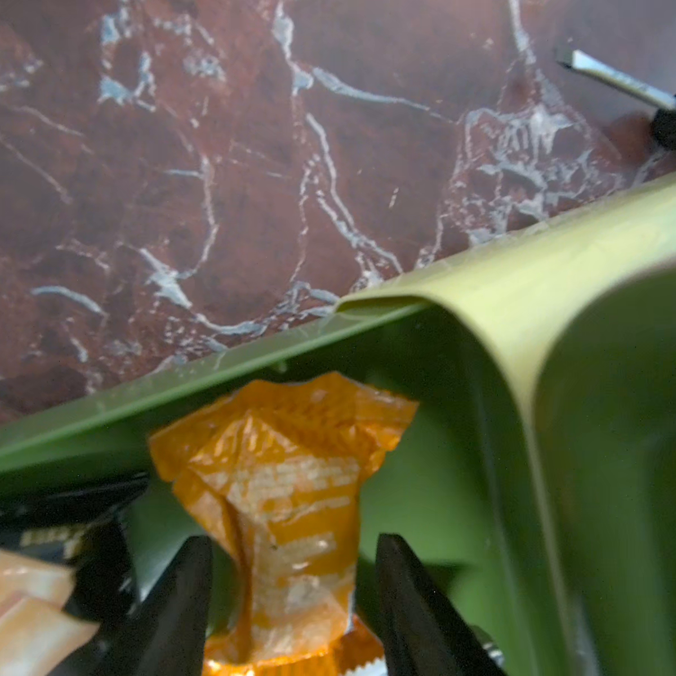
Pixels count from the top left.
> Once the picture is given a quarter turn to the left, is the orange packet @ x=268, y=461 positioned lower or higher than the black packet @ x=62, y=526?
Higher.
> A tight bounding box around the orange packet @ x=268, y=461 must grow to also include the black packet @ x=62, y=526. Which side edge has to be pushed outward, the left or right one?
Left.
